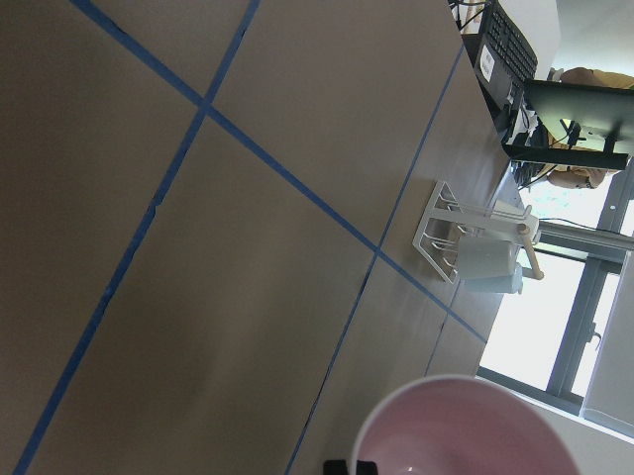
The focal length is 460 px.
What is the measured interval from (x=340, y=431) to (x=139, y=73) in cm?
63.5

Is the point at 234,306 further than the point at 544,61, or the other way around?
the point at 544,61

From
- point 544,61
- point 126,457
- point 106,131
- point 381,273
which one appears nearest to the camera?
point 106,131

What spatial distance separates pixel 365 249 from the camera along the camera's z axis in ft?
2.303

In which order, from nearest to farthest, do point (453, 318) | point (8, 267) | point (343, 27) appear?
1. point (8, 267)
2. point (343, 27)
3. point (453, 318)

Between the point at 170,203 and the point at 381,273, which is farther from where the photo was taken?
the point at 381,273

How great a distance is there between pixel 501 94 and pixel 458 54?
14.56 inches

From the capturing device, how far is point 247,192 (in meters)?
0.489

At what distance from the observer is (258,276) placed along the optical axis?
53.1 cm

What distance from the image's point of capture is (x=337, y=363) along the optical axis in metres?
0.716

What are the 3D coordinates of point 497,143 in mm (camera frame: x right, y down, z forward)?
(411, -220, 1051)

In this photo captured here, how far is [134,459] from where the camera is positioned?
1.485ft

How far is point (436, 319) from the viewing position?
3.282 feet

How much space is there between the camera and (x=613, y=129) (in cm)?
106.5

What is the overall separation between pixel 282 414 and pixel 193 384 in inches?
7.30

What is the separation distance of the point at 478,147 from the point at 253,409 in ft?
2.294

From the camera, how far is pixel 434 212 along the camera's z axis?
2.691 ft

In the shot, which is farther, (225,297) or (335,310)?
(335,310)

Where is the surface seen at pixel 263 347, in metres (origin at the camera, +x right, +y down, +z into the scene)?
(-0.067, 0.132, 0.566)

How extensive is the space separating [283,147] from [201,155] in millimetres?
113

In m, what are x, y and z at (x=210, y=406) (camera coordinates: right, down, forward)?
(-0.121, 0.187, 0.519)

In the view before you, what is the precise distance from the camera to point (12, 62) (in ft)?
0.990

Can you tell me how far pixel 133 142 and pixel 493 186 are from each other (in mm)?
920
